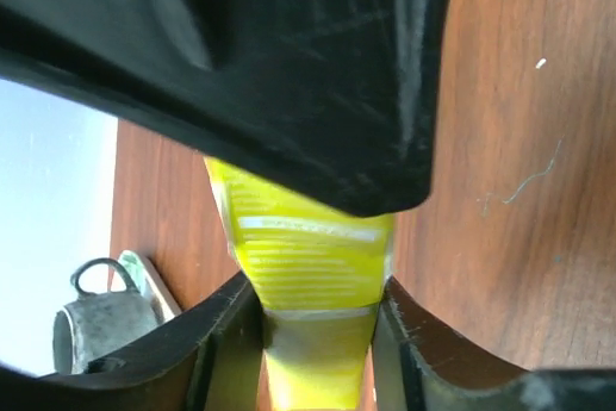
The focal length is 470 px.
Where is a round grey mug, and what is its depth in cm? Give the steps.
Location: (93, 324)
Edges: (54, 338), (135, 286)
Apparent span = sqrt((135 - 54)^2 + (338 - 286)^2) = 96 px
Actual span ≈ 9.4 cm
Depth = focal length * actual span / apparent span = 470 * 9.4 / 96 = 46.0 cm
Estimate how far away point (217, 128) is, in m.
0.053
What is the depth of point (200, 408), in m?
0.072
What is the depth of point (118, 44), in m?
0.046
